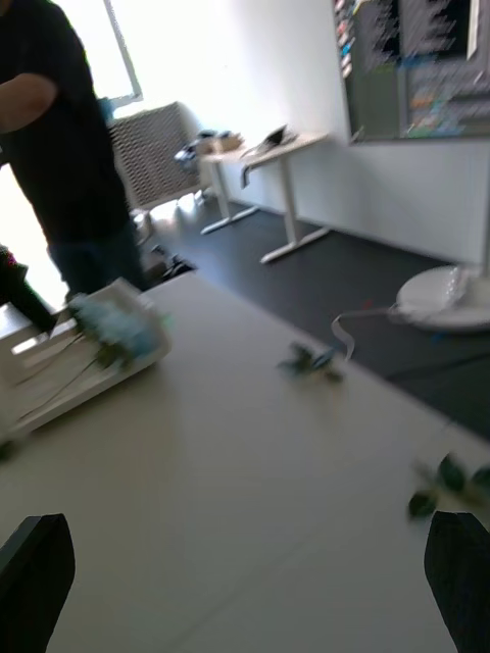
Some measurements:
Operator: Can you tell how far the surface at x=153, y=523 is from the camera? No need to be exact.
Robot: roughly 0.56 meters
Operator: what is the distance from camera to the surface at x=308, y=428 minus the distance to the surface at x=314, y=622
No need to be exact.
Robot: roughly 0.22 meters
Operator: The surface at x=263, y=625 or the surface at x=458, y=346: which one is farther away from the camera?
Robot: the surface at x=458, y=346
Operator: which is nearer, the surface at x=324, y=40 or the surface at x=65, y=42
Robot: the surface at x=65, y=42
Operator: Estimate, in the real 3D scene, the distance from the surface at x=324, y=40 to the surface at x=458, y=346. No need to be exact.
Robot: roughly 1.83 meters
Operator: Compute the norm of the vector from the surface at x=263, y=625 to the surface at x=153, y=523. No need to be exact.
Robot: roughly 0.20 meters
